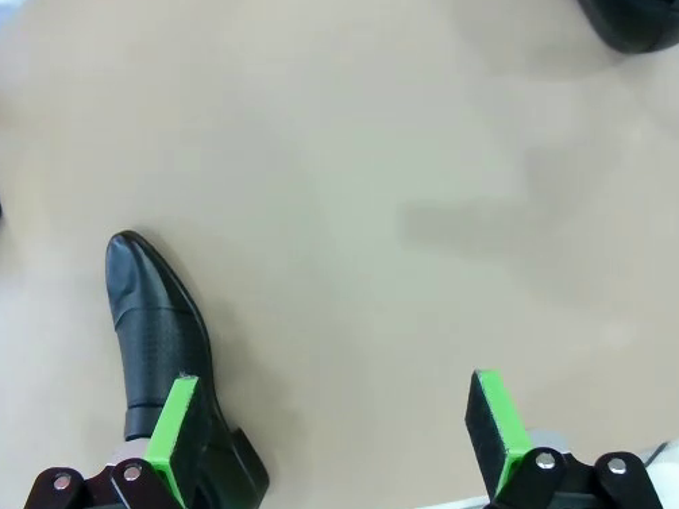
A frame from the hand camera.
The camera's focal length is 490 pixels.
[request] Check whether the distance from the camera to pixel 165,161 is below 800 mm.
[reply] Yes.
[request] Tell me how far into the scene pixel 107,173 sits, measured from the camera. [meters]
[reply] 0.398 m.
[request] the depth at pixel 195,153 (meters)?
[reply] 0.369 m.
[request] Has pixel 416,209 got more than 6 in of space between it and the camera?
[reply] Yes.
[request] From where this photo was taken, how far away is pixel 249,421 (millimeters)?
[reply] 413 mm.
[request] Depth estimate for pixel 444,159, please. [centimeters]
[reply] 31.9 cm.
